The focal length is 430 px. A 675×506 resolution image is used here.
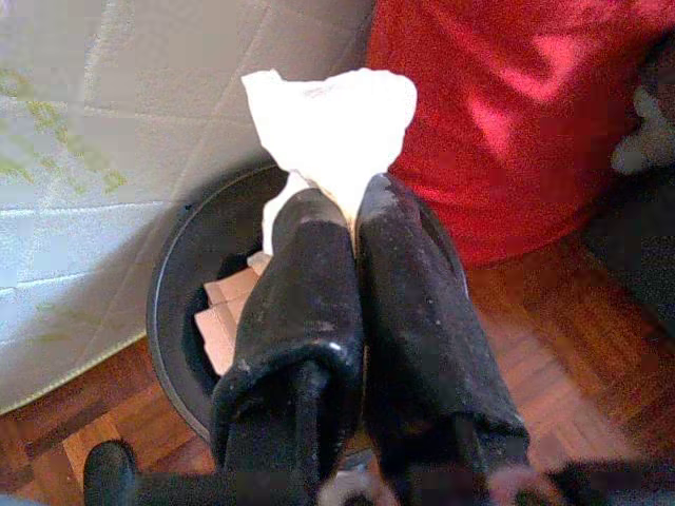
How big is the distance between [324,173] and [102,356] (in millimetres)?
635

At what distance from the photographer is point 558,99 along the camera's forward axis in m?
0.33

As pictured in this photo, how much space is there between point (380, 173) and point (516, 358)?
0.62 meters

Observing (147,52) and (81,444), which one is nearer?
(147,52)

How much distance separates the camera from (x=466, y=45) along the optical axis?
0.868 feet

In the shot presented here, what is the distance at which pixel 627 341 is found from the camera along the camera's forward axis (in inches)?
24.90

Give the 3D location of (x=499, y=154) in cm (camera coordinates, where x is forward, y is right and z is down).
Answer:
(37.7, 14.9, -8.3)

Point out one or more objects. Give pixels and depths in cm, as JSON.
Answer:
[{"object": "crumpled white tissue", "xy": [326, 117], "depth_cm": 9.2}]

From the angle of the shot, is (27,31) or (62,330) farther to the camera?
(62,330)

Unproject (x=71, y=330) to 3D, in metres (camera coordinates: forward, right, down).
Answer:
(0.486, -0.301, 0.096)

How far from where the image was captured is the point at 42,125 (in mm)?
264

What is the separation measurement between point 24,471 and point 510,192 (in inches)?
28.80

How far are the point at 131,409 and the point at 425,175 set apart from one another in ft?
1.72

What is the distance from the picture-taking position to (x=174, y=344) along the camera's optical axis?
385 mm

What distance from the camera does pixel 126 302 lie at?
0.50m

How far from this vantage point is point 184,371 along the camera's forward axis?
380 millimetres

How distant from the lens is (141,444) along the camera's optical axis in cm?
59.5

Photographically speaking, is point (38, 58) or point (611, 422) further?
point (611, 422)
